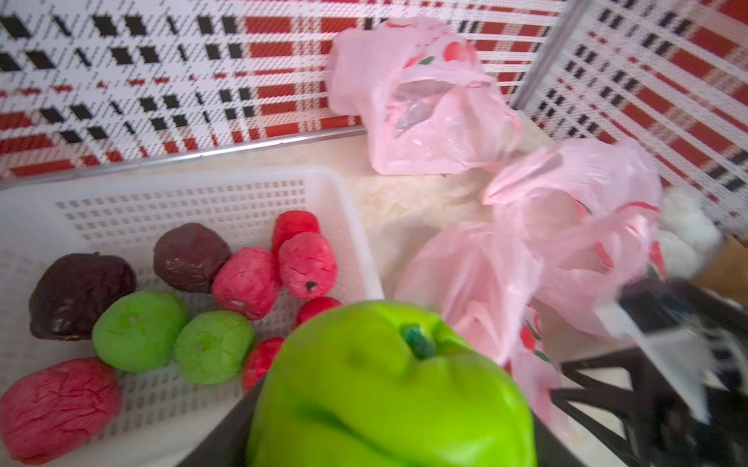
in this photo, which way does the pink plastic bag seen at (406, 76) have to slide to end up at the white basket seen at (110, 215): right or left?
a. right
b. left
b

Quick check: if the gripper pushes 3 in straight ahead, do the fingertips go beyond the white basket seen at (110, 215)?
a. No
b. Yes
a

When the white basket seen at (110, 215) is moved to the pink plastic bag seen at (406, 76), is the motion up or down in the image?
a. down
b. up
b

